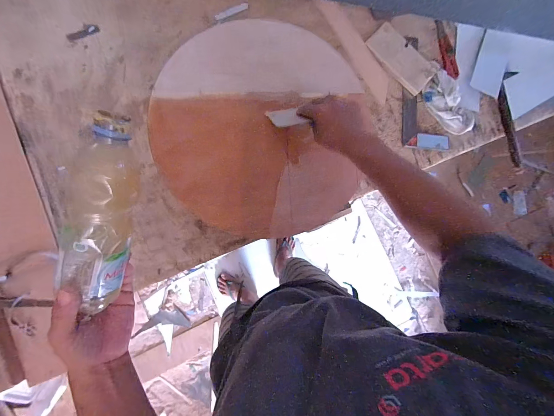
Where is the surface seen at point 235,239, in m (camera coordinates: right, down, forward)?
(-0.096, 0.074, 0.581)

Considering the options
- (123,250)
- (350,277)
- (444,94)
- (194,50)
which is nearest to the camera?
(123,250)

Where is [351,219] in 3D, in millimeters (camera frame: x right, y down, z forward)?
(424, 66, 1413)

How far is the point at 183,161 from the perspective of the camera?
565mm

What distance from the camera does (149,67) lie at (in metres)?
0.572

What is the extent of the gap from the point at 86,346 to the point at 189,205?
33.1 cm

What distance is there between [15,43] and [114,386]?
695 millimetres

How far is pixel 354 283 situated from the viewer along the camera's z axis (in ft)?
4.531

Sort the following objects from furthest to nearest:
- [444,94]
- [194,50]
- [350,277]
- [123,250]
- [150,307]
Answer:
[350,277], [150,307], [444,94], [194,50], [123,250]

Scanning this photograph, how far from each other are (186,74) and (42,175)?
37.2 cm

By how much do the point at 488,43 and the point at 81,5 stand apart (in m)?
1.000

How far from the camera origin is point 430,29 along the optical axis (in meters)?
0.652

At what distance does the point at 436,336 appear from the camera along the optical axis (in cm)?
27.6

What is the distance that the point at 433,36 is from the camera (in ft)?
2.158

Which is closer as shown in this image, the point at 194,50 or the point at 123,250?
the point at 123,250

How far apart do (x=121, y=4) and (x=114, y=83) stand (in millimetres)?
180

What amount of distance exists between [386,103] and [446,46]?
0.240 metres

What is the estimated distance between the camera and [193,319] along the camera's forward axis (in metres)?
1.276

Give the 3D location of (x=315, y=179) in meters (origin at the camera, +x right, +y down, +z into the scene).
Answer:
(0.089, -0.066, 0.578)

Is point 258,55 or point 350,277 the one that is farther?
point 350,277

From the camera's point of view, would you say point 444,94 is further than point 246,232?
Yes

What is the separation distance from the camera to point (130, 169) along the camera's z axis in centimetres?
54.9

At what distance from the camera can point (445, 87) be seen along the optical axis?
63.8cm
